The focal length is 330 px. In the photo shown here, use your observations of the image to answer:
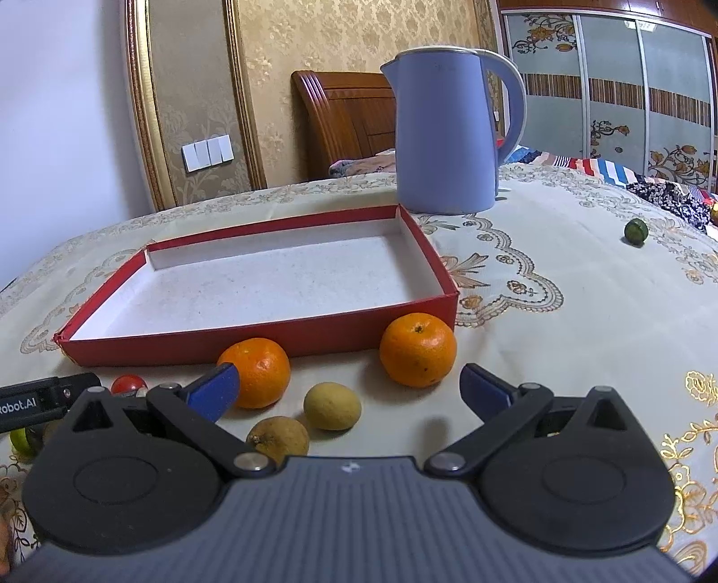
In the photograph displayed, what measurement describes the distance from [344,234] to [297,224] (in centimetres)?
5.4

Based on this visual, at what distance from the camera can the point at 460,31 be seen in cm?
188.1

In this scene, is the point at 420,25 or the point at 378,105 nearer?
the point at 378,105

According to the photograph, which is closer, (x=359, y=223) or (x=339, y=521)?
(x=339, y=521)

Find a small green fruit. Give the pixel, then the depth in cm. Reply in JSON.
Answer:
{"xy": [636, 230], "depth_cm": 29.4}

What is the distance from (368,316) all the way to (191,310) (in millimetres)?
181

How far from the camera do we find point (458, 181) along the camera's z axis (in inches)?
16.35

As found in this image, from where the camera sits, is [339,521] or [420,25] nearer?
[339,521]

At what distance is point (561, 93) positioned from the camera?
2.433m

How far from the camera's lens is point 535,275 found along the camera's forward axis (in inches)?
10.64

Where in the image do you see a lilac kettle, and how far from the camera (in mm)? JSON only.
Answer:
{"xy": [444, 134], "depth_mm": 393}

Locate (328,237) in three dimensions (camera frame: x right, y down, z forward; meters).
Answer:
(-0.025, -0.054, 0.372)

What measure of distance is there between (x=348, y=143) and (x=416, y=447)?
1.324 m

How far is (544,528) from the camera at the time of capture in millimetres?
34

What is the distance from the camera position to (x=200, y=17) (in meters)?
0.773

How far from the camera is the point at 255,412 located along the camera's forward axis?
0.581 feet

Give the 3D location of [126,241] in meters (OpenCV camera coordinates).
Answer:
(-0.431, -0.083, 0.535)

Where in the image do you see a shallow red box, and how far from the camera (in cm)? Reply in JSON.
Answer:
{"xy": [250, 332], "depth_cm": 19.8}

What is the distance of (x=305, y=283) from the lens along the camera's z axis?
300mm

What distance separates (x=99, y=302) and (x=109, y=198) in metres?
0.838
